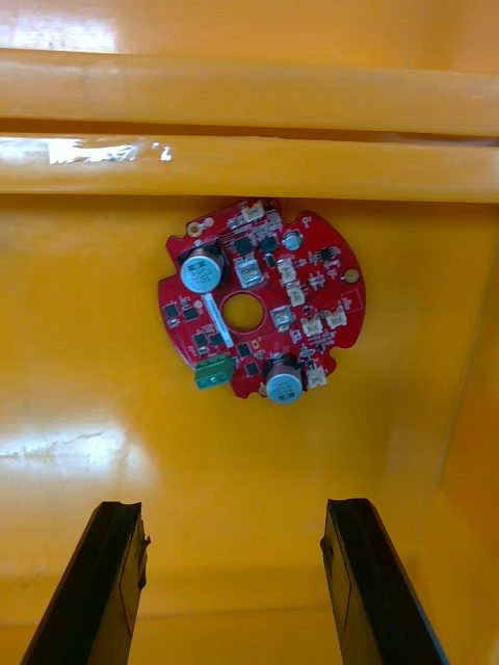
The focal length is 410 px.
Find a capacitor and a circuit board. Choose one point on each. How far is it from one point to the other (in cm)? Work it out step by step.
Capacitor: pixel (200, 271), depth ≈ 16.2 cm
Circuit board: pixel (309, 289), depth ≈ 17.9 cm
Difference across the image ≈ 4.6 cm
Depth difference = 17.9 - 16.2 = 1.7 cm
Distance = sqrt(difference across the image^2 + depth difference^2) = sqrt(4.6^2 + 1.7^2) = 4.9 cm
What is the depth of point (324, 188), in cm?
11.3
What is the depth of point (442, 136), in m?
0.111
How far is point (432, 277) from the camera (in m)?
0.193
